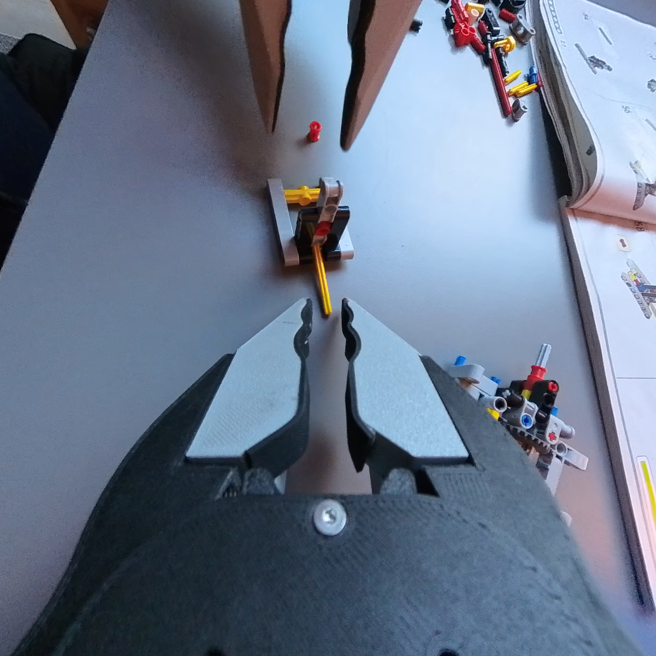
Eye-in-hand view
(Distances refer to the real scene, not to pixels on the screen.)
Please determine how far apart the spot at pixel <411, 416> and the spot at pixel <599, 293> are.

The distance is about 21.9 centimetres.

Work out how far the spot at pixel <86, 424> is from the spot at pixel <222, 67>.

Just about 21.7 centimetres.

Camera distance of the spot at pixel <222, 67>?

Around 17.4 centimetres.

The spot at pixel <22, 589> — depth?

About 10.5 centimetres from the camera.

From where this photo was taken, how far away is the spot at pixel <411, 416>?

The depth is 7.4 centimetres.

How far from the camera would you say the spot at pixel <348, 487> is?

About 13.9 centimetres.

